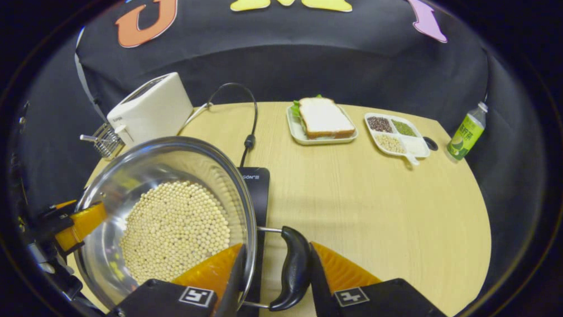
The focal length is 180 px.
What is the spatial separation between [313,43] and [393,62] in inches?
11.20

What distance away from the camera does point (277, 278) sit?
0.613 ft

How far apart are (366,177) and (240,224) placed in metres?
0.26

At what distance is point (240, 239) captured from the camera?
155 millimetres

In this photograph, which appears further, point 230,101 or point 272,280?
point 230,101

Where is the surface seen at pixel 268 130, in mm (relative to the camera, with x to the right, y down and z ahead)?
(-29, -75, 416)

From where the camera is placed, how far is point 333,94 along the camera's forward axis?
0.58 m

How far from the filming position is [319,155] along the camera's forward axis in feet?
1.17

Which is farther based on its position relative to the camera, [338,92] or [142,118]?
[338,92]

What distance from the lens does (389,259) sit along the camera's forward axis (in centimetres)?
19.8

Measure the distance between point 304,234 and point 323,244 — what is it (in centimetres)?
3.5

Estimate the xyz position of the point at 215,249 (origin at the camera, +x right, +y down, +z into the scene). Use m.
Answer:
(-0.070, 0.108, 0.158)

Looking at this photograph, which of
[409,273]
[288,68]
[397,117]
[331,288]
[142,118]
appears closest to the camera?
[331,288]

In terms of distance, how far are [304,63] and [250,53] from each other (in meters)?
0.17

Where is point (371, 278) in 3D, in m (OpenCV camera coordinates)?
(0.053, 0.074, 0.070)

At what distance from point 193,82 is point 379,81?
64.6 cm

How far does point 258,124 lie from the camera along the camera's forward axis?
17.12 inches

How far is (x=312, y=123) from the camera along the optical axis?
366 millimetres

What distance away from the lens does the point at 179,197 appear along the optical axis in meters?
0.20

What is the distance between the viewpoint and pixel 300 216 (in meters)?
0.27

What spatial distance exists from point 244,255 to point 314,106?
1.278 ft

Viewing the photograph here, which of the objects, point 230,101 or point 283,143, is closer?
point 283,143

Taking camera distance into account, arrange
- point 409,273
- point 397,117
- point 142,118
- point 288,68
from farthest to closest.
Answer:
point 288,68 > point 397,117 > point 142,118 > point 409,273
